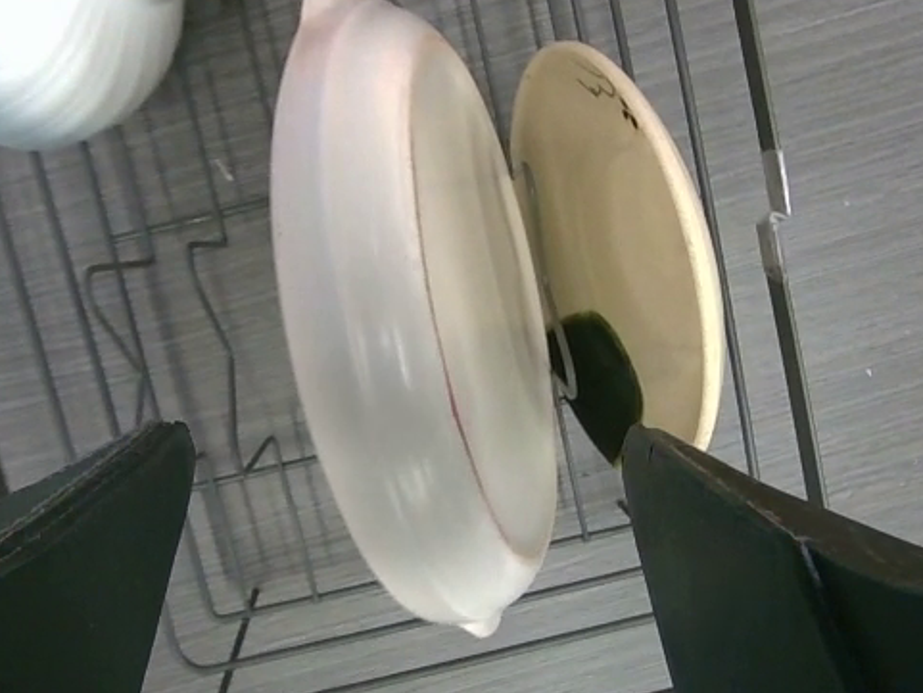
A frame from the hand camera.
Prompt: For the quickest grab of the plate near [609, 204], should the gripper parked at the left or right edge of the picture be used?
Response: Right

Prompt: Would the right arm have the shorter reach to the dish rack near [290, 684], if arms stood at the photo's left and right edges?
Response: No

